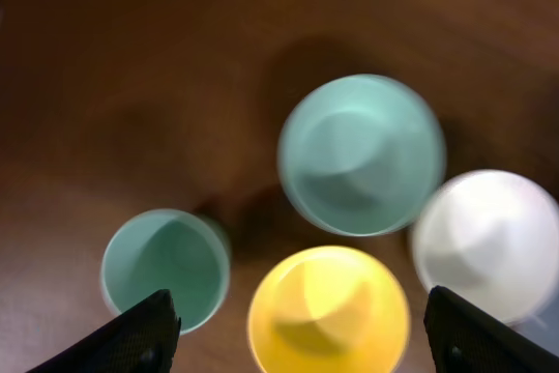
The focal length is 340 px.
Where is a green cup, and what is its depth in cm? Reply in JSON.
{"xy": [362, 143], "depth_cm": 29.5}
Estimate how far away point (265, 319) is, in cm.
27.6
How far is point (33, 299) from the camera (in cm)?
28.0
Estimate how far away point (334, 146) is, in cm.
29.3
